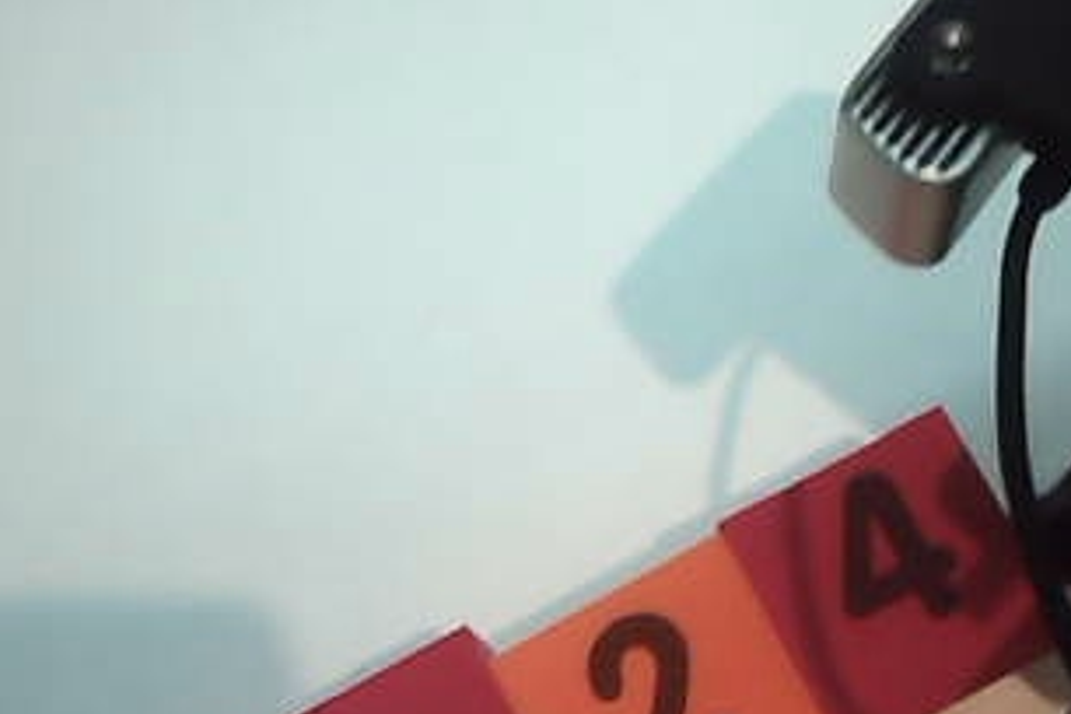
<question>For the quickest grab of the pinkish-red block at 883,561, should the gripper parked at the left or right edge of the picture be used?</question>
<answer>right</answer>
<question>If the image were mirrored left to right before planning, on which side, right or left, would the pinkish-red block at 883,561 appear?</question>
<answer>left</answer>
